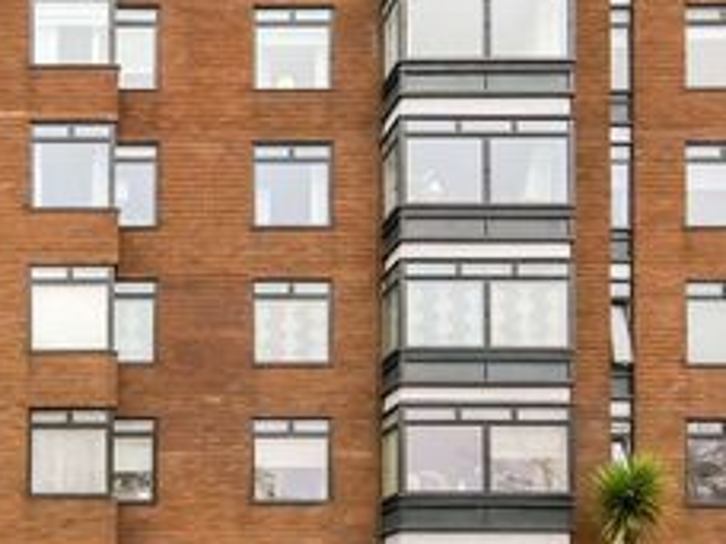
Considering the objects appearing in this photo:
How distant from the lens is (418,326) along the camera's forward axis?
130 ft

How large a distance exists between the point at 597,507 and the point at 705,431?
2.52m

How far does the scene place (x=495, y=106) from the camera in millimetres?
39766

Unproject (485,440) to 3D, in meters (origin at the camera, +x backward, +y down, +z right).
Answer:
(-39.32, 2.78, 2.01)

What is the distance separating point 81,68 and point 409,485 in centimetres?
884

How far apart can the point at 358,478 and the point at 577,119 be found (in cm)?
725

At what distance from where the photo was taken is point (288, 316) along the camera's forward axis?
4088cm

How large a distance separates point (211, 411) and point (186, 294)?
208cm

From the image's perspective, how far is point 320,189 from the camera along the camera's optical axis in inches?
1619

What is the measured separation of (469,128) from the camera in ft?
131

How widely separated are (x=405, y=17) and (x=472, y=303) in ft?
16.3

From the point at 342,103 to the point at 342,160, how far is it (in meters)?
1.01

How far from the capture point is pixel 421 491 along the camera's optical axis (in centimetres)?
3913

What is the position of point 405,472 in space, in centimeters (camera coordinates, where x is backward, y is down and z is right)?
(-3916, 331, 70)

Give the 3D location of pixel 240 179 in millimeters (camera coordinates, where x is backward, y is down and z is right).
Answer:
(-40917, -1607, -2131)

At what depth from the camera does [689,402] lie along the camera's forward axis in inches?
1613

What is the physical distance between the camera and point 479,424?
39364mm

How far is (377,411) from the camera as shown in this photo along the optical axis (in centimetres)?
4081
